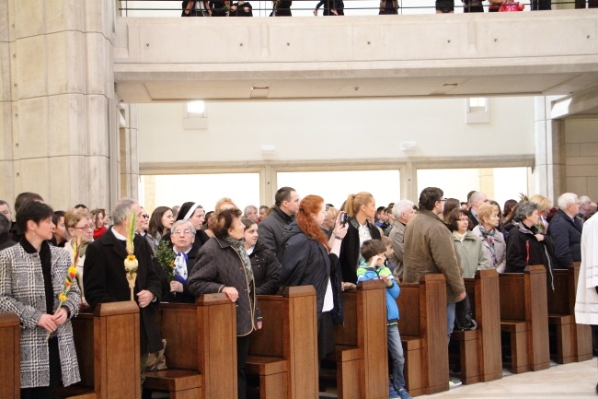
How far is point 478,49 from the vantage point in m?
13.0

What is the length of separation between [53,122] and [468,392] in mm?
6448

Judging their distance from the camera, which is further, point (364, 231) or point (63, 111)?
point (63, 111)

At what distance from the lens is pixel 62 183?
1116cm

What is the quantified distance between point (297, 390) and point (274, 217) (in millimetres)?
1459

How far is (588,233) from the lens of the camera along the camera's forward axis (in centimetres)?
693

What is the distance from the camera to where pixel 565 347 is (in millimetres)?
8898

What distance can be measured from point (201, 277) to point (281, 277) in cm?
84

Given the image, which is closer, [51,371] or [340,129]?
[51,371]

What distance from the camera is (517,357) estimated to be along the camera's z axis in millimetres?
8359

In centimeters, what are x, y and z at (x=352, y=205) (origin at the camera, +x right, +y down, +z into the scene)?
(44, 5, 731)

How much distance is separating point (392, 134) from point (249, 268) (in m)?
12.2

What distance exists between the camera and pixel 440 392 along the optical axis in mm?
7504

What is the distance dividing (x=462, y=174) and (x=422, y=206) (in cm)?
1177

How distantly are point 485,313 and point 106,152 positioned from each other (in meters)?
5.68

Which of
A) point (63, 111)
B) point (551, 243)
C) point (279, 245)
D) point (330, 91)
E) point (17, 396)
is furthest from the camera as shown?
point (330, 91)

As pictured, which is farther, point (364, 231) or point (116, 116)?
point (116, 116)

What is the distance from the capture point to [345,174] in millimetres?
18250

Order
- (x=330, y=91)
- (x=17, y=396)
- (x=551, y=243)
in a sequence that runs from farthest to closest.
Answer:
(x=330, y=91), (x=551, y=243), (x=17, y=396)

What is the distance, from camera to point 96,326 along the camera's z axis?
5.01m

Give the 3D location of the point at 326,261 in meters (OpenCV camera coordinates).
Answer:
(0.20, 0.45, 6.52)

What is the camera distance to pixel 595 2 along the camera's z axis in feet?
45.5

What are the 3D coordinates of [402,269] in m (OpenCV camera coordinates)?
(0.99, 0.67, 8.50)
